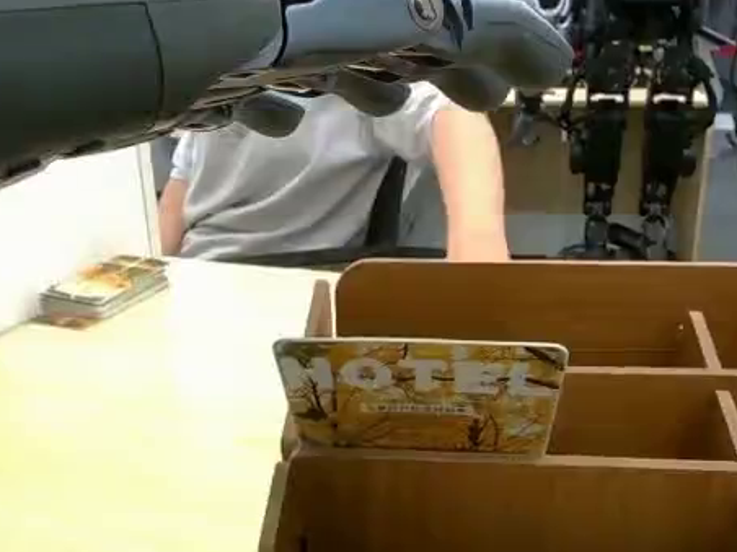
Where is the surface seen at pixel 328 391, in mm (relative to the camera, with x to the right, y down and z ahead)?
(-8, 24, 147)

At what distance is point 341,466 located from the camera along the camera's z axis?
159 mm

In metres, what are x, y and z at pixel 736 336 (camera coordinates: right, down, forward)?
(0.105, 0.017, 0.200)

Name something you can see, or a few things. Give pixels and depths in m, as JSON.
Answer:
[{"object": "box", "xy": [599, 530], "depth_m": 0.158}]

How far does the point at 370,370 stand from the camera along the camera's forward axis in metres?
0.141

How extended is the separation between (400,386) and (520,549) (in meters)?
0.053

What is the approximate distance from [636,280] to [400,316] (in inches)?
2.69

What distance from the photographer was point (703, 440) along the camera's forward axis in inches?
7.01

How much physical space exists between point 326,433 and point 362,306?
0.189ft

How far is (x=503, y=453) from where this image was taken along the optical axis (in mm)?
158

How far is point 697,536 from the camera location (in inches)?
6.14

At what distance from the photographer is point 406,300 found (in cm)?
20.9

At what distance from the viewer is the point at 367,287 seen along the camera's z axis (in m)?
0.208

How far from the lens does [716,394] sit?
173mm
